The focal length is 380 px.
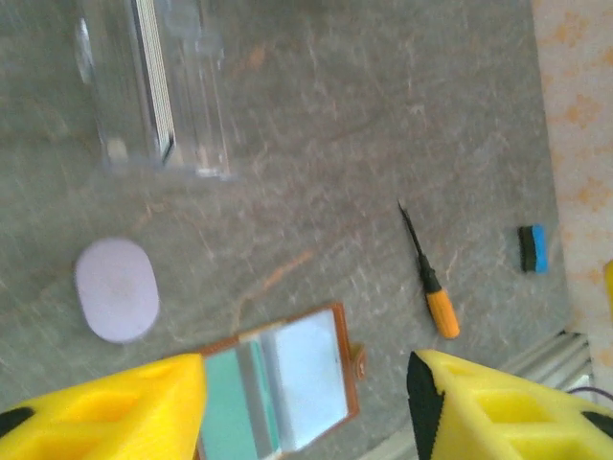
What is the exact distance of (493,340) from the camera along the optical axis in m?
0.49

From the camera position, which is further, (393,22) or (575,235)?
(575,235)

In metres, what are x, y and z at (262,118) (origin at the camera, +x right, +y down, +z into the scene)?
(-0.032, -0.092, 0.307)

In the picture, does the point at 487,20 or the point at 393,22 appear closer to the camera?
the point at 393,22

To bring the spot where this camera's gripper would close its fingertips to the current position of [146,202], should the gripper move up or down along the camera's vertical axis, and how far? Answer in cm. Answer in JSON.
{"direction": "up", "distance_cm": 5.3}

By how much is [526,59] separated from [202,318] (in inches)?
25.46

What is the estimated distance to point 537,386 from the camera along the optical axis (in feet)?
0.23

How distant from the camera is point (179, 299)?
25.8 cm

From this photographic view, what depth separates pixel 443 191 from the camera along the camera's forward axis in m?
0.45

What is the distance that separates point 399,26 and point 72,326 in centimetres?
42.6

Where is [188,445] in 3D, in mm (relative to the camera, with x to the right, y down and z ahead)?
(-25, 48, 83)

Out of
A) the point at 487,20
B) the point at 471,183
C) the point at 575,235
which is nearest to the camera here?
the point at 471,183

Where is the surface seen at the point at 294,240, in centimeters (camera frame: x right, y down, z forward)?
(-0.6, 0.8, 31.6)

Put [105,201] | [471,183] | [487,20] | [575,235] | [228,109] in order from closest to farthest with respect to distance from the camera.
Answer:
[105,201] < [228,109] < [471,183] < [487,20] < [575,235]

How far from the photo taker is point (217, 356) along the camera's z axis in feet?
0.86

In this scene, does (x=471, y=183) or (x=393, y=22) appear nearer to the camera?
(x=393, y=22)

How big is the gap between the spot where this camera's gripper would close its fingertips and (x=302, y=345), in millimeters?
214

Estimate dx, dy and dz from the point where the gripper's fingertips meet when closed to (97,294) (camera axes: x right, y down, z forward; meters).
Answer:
(-0.114, 0.000, 0.113)

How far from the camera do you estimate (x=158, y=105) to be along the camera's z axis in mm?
161

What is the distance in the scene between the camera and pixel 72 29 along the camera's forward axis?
0.23 metres

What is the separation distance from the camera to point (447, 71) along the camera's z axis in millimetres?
469

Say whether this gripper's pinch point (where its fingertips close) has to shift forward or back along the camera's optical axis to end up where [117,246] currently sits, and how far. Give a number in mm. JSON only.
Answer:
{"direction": "forward", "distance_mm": 122}

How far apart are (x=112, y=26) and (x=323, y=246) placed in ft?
0.74

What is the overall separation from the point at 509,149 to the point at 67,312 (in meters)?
0.57

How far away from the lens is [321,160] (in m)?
0.34

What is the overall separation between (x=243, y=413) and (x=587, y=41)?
0.77 meters

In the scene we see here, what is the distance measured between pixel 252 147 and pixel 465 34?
1.248 ft
